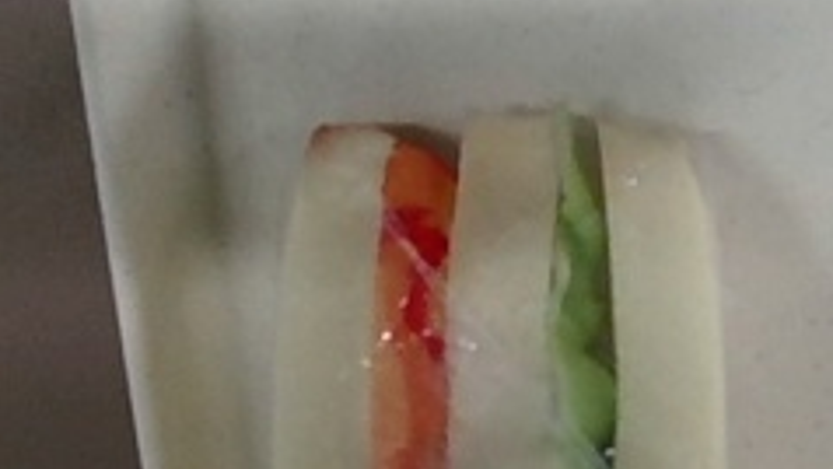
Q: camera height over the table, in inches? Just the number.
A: 6.8
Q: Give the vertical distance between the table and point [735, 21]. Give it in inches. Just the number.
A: 0.0
